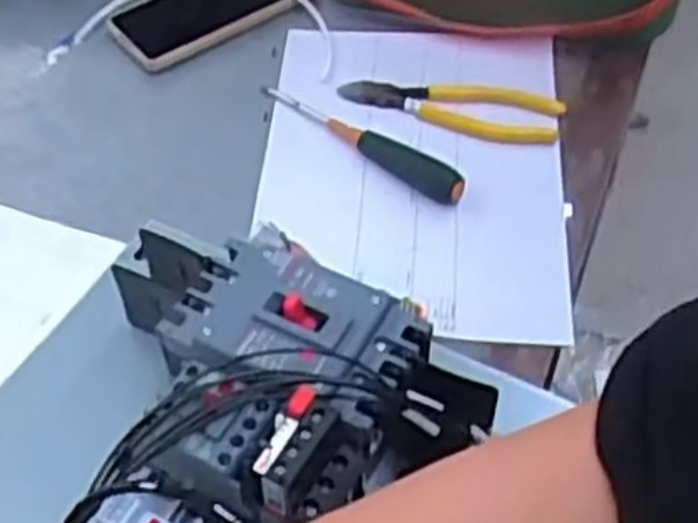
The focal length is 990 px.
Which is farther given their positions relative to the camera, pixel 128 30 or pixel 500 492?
pixel 128 30

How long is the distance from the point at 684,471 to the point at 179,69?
1.821ft

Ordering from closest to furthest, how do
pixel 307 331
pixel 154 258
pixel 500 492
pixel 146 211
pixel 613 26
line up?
pixel 500 492
pixel 307 331
pixel 154 258
pixel 146 211
pixel 613 26

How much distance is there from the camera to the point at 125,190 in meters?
0.666

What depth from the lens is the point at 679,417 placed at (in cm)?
33.5

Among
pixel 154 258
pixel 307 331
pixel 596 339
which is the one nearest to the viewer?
pixel 307 331

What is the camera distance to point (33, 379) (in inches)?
22.81

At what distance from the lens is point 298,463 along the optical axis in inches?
17.22

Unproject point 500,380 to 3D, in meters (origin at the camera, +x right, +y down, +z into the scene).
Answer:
(0.088, 0.069, 0.578)

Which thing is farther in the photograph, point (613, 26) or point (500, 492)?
point (613, 26)

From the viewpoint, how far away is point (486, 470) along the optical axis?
0.358 m

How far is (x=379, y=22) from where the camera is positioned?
2.620 feet

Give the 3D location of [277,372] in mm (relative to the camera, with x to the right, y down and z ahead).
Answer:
(-35, 54, 478)

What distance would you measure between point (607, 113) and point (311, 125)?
22.2cm

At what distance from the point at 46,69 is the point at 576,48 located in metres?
0.414

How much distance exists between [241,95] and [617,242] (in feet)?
2.697

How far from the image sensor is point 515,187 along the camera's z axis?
26.80 inches

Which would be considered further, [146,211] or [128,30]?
[128,30]

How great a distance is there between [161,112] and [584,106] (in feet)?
1.024

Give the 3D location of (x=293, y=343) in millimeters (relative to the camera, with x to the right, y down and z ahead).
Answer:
(-28, 42, 506)

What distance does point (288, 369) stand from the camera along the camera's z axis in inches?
19.16

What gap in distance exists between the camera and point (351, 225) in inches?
25.98

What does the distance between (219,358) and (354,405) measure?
77mm
